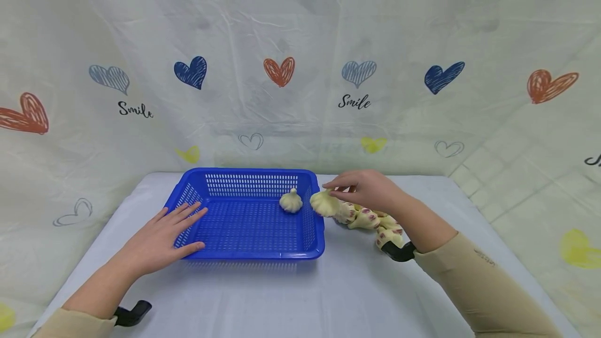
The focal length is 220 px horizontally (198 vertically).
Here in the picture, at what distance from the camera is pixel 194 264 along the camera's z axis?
49.3 centimetres

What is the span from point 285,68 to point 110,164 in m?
0.537

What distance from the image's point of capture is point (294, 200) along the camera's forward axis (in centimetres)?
57.8

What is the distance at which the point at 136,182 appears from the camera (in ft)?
2.112

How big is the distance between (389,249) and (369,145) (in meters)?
0.399

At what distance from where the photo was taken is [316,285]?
46.4cm

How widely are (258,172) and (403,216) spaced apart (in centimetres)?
38.0

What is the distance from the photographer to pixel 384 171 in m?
0.767

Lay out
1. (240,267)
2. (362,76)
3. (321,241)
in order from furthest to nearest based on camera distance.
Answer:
1. (362,76)
2. (240,267)
3. (321,241)

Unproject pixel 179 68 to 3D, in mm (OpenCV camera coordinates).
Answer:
(-272, -267, 527)

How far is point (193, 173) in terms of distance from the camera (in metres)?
0.586

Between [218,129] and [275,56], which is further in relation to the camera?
[218,129]

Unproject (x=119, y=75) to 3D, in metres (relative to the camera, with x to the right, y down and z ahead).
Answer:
(-0.363, -0.217, 0.461)

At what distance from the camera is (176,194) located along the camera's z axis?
1.723 feet

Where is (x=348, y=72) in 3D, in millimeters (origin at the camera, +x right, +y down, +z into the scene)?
(136, -266, 550)

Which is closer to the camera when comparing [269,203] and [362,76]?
[362,76]

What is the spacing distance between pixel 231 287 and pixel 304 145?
47.6 cm

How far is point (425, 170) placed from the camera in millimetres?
743

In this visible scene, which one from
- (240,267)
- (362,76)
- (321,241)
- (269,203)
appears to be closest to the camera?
(321,241)

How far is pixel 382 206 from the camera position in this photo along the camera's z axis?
0.371 meters

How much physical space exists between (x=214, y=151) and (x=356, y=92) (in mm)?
471

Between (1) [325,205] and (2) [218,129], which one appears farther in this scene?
(2) [218,129]

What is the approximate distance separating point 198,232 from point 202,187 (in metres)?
0.136
